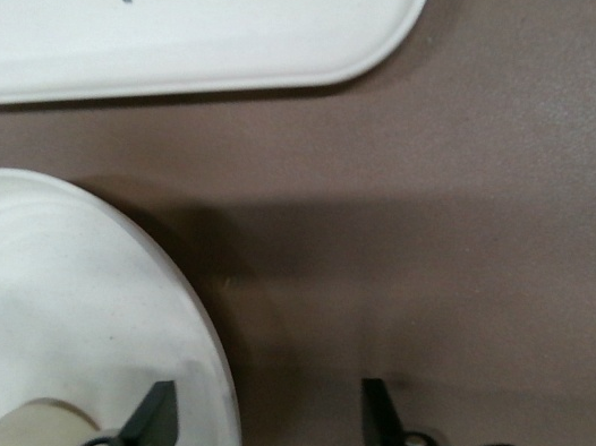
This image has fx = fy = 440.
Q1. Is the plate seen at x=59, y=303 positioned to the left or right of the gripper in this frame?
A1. left

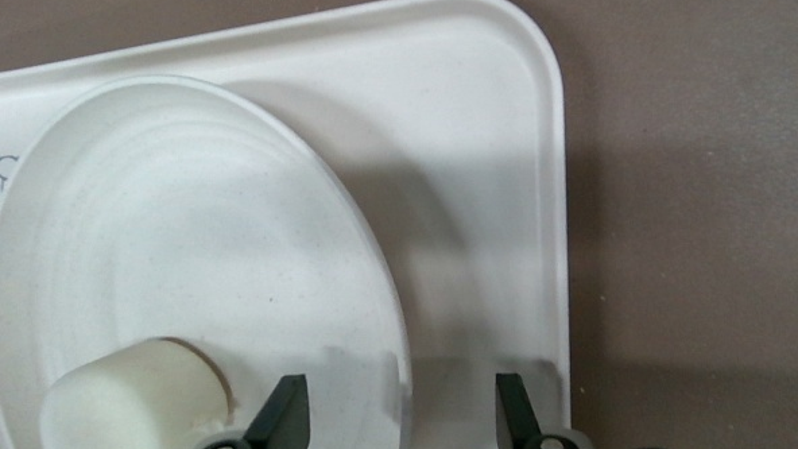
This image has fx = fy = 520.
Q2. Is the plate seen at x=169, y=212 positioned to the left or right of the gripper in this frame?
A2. left

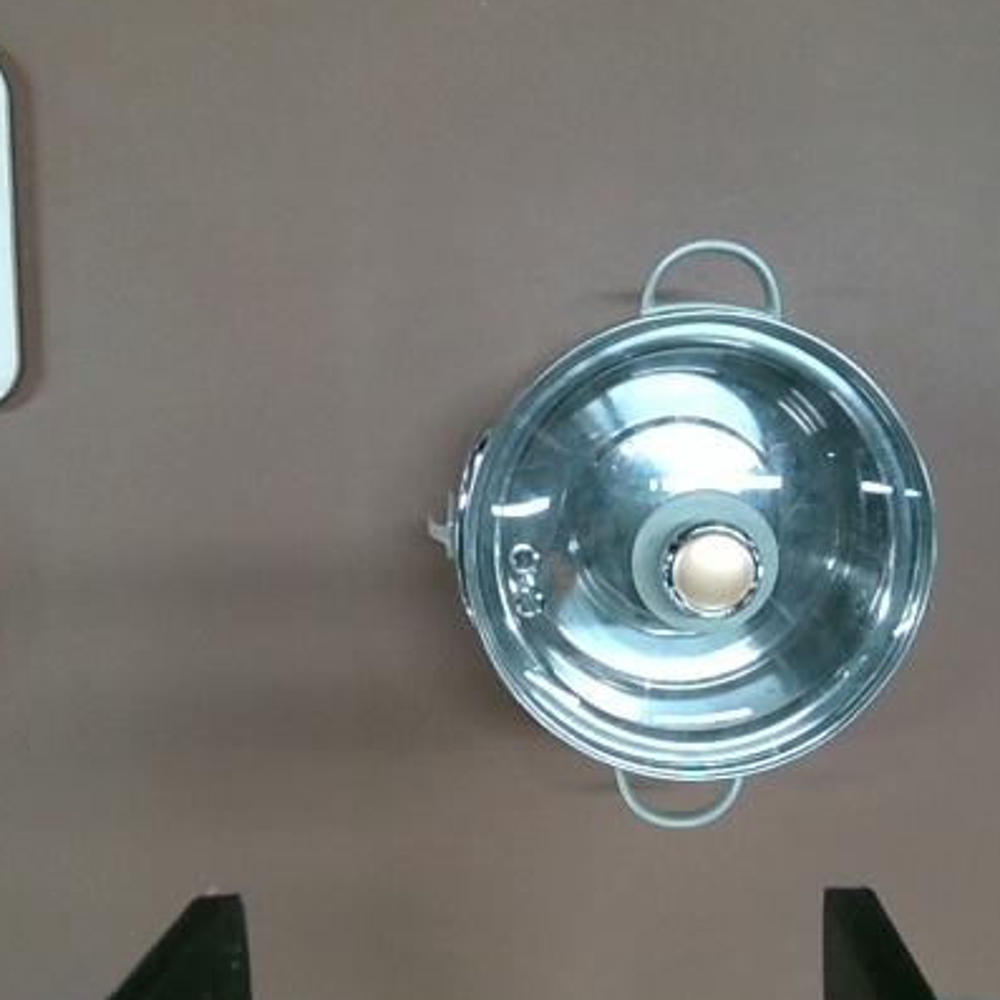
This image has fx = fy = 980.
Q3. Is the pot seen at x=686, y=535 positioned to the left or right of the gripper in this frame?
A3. right

